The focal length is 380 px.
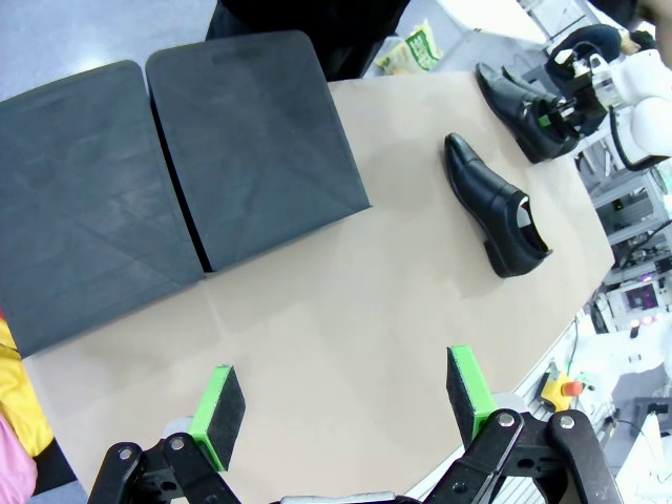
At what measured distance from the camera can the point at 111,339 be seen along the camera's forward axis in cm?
36.1

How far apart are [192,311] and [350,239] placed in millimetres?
229

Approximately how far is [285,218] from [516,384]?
47.9 centimetres

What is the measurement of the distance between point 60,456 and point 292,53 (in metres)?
0.89

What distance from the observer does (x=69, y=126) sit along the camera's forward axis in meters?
0.29

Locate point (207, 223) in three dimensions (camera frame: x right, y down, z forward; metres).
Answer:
(-0.132, -0.037, 0.369)

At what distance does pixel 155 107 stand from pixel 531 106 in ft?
2.43

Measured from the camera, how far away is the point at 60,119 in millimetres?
287

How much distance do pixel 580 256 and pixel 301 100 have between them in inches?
28.49

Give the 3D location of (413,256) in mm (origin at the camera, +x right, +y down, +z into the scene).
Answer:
(111, -4, 557)

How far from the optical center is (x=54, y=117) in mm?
284

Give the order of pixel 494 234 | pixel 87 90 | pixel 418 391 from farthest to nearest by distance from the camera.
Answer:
1. pixel 494 234
2. pixel 418 391
3. pixel 87 90

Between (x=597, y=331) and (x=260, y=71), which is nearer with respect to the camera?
(x=260, y=71)

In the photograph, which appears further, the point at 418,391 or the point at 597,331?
the point at 597,331

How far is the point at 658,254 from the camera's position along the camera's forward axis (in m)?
1.91

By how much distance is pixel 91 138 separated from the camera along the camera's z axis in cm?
30.7

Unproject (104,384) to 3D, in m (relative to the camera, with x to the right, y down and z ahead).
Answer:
(-0.254, 0.136, 0.344)

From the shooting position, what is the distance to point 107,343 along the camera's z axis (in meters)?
0.36

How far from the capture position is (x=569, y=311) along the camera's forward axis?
70.2 cm

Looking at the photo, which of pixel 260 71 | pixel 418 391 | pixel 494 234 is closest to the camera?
pixel 260 71

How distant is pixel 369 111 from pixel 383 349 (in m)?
0.38

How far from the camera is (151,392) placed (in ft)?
1.20

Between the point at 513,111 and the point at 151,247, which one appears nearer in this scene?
the point at 151,247
